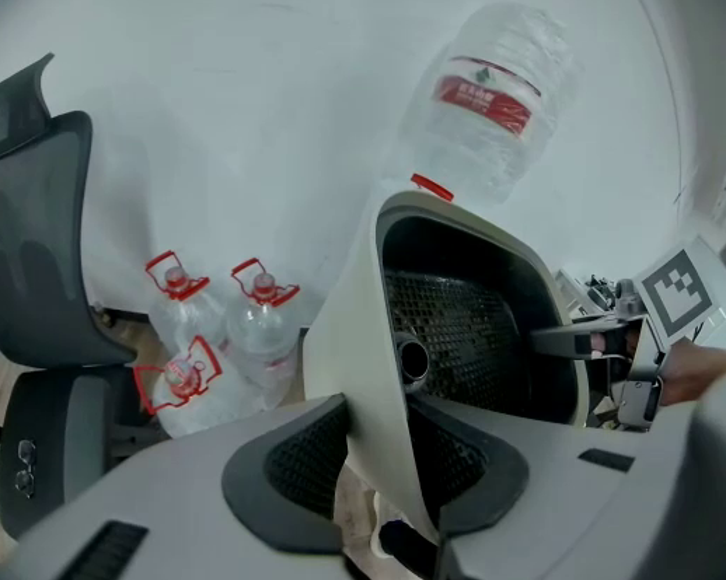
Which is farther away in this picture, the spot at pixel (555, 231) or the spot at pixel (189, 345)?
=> the spot at pixel (555, 231)
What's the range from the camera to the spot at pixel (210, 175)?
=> 18.4 inches
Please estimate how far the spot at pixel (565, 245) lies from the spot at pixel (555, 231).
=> 8.0 inches
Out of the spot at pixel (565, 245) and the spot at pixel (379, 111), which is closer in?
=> the spot at pixel (379, 111)
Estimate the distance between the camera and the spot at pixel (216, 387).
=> 16.2 inches
